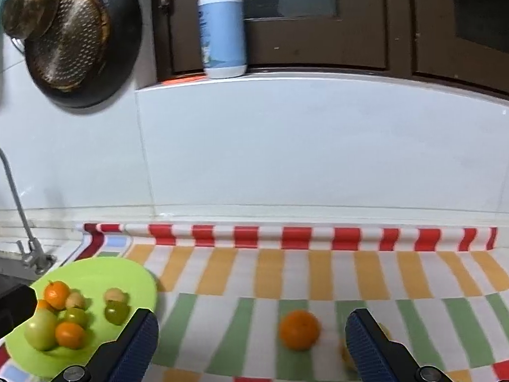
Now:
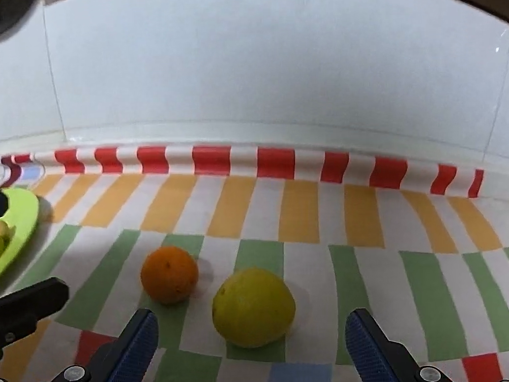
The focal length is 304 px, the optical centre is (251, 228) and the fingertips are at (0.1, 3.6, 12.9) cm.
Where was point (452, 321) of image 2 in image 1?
[483, 345]
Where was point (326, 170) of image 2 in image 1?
[383, 241]
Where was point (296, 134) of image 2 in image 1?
[361, 214]
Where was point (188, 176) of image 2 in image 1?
[276, 250]
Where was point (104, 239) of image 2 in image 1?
[223, 305]
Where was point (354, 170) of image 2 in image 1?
[403, 240]
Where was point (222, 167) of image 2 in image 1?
[304, 243]
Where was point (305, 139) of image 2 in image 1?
[368, 218]
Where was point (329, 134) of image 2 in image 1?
[385, 213]
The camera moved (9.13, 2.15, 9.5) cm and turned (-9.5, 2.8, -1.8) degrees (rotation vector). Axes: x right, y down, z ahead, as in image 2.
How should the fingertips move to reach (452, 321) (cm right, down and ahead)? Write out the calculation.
Match in image 1: (483, 345)
Lens distortion: too large to triangulate
Depth ≈ 19.4 cm
Right of the camera ≈ 15.9 cm
Down from the camera ≈ 7.3 cm
Offset = (right, down, depth) − fingertips = (15.9, 7.3, 19.4) − (0.1, 3.6, 12.9) = (15.8, 3.7, 6.5) cm
Would closing now pinch that exact spot? no
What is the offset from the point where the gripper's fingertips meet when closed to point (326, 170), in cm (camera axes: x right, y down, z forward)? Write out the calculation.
Match in image 1: (383, 241)
Lens distortion: too large to triangulate
Depth ≈ 33.8 cm
Right of the camera ≈ 8.7 cm
Down from the camera ≈ -6.7 cm
Offset = (right, down, depth) − fingertips = (8.7, -6.7, 33.8) − (0.1, 3.6, 12.9) = (8.6, -10.3, 20.9) cm
Would closing now pinch that exact spot? no
